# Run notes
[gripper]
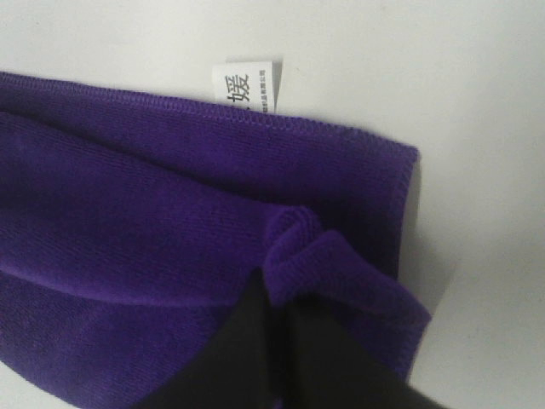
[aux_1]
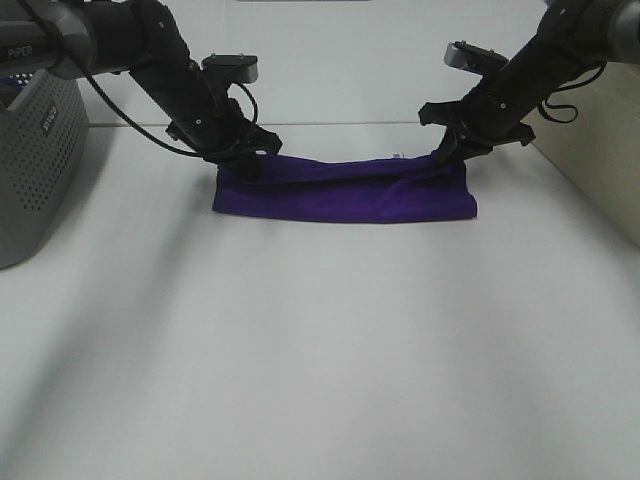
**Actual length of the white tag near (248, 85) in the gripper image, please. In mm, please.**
23 mm.

